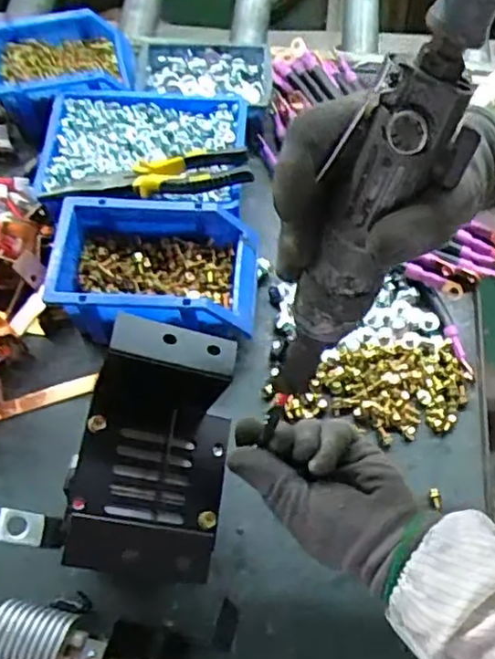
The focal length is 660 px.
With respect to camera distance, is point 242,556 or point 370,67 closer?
point 242,556

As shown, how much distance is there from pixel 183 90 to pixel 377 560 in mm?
552

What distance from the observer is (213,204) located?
0.623m

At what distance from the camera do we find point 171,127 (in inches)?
27.21

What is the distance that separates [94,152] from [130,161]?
0.035 meters

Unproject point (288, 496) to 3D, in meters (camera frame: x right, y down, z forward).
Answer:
(0.026, 0.107, 0.412)

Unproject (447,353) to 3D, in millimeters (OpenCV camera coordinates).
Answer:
(190, 23, 608)

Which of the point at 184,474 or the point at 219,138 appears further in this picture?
the point at 219,138

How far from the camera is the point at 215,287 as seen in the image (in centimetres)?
62.4

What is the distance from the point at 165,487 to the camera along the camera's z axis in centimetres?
46.1

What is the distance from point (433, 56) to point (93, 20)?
593 millimetres

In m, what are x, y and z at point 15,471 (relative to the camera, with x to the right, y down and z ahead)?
(-0.195, 0.121, 0.573)

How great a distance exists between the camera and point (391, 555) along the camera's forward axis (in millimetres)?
389

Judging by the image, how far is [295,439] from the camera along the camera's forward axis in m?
0.427

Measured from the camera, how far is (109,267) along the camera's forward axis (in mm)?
633

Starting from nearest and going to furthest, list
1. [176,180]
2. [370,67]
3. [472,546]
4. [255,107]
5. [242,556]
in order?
[472,546], [242,556], [176,180], [255,107], [370,67]

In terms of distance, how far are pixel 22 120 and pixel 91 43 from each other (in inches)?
4.54

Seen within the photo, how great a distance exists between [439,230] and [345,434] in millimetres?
182

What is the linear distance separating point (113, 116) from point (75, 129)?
40mm

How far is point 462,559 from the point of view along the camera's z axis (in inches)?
13.82

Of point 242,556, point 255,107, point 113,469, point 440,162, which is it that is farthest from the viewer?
point 255,107

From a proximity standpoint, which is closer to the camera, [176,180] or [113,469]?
[113,469]

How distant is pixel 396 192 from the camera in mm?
295
